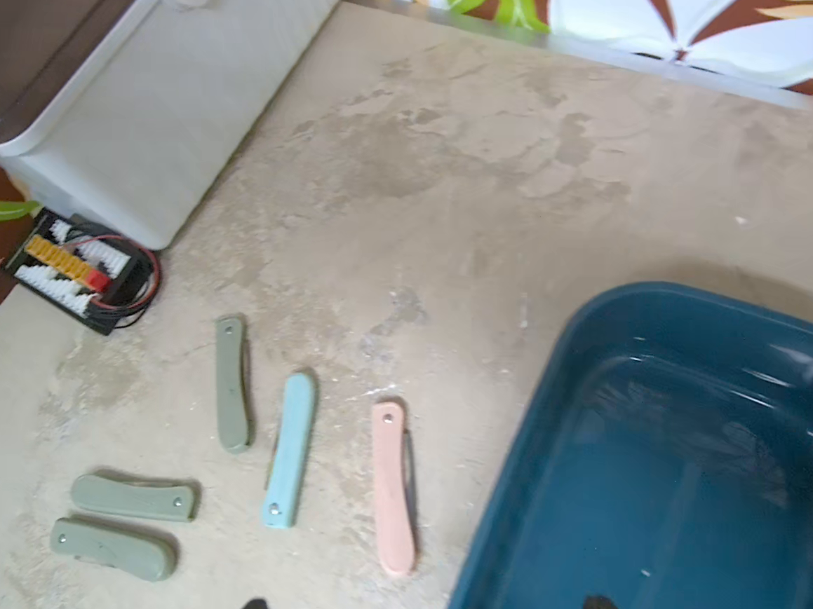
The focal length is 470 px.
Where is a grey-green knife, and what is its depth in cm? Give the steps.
Position in the image: (232, 382)
Edges: (228, 316), (236, 453)
Span in the image = sqrt((236 - 228)^2 + (453 - 316)^2) = 137 px
Real span: about 10.0 cm
Distance from the camera = focal length * real span / span in the image = 470 * 10.0 / 137 = 34.3 cm
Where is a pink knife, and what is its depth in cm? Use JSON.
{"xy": [393, 490], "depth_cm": 29.1}
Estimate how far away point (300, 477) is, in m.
0.311
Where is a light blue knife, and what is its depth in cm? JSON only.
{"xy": [289, 448], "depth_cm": 31.7}
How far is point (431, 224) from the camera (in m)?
0.364
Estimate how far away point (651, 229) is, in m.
0.326
